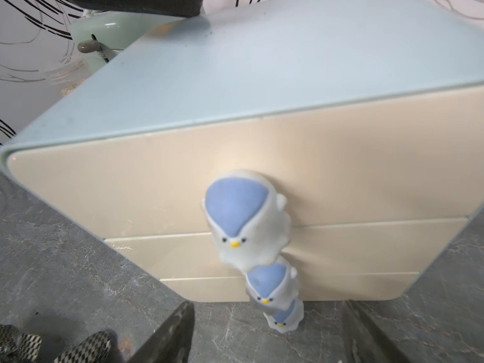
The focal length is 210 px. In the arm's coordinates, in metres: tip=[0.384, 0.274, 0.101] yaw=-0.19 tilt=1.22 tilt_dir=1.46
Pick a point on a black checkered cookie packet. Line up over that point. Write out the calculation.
Black checkered cookie packet: at (82, 361)
Going straight down, the gripper lands at: (269, 307)
Error right in the image ~ -0.162 m
Error up in the image ~ -0.011 m
Image right, in the arm's axes = (cos(yaw), sin(yaw)) = (cos(-0.19), sin(-0.19)) = (0.982, -0.189)
Image up, in the arm's axes = (-sin(yaw), cos(yaw)) = (0.189, 0.982)
Move = error right * image right + error up * image up = -0.162 * (0.982, -0.189) + (-0.011) * (0.189, 0.982) = (-0.161, 0.020) m
New position = tip + move = (0.384, 0.274) + (-0.161, 0.020) = (0.223, 0.294) m
Distance to move = sqrt((-0.161)**2 + 0.020**2) = 0.162 m
Lined up before moving (within 0.02 m)? 0.162 >= 0.02, so no
